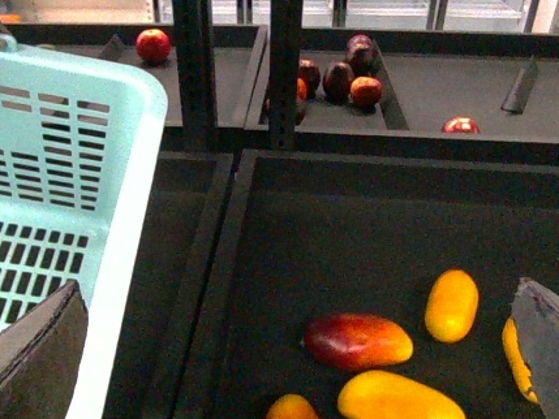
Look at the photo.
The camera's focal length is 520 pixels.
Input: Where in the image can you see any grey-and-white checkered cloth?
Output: I don't see any grey-and-white checkered cloth in this image.
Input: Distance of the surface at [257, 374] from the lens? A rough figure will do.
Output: 59 centimetres.
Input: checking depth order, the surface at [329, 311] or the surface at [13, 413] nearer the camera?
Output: The surface at [13, 413].
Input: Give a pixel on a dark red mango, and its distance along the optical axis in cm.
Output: [357, 340], 59 centimetres
